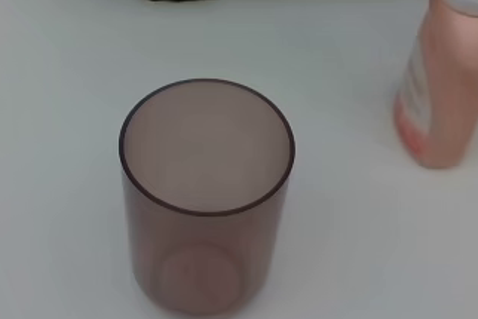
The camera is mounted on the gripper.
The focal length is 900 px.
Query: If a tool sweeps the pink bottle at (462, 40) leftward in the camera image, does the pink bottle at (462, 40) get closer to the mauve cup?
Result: Yes
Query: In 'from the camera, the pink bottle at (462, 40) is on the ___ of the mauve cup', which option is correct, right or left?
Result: Right
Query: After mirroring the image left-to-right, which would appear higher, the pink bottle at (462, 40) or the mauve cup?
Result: The pink bottle
